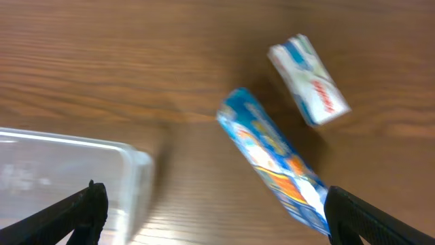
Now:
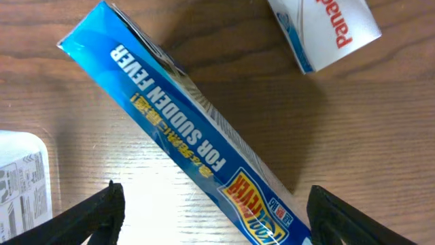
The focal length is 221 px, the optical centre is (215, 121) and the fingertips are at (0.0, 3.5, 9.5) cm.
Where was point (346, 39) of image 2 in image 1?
[333, 109]
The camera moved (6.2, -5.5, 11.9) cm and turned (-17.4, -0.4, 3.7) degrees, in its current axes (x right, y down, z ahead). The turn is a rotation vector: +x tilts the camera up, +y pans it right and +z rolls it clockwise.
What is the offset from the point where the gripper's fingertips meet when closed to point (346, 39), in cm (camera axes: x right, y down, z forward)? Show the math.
Same point in image 1: (333, 109)
Lens distortion: small
Corrected for the turn = (333, 109) rotated by (17.4, 0.4, -3.7) degrees = (340, 30)
Shift in y = 30 - 39 = -9 px, too small to triangulate
Estimated depth ~ 14.3 cm
Right of the camera ~ 8.6 cm
Down from the camera ~ -5.4 cm
Offset = (right, down, depth) - fingertips = (8.6, -5.4, 14.3) - (0.0, 3.5, 9.5) = (8.6, -8.9, 4.8) cm
Would the fingertips close on that exact spot? no
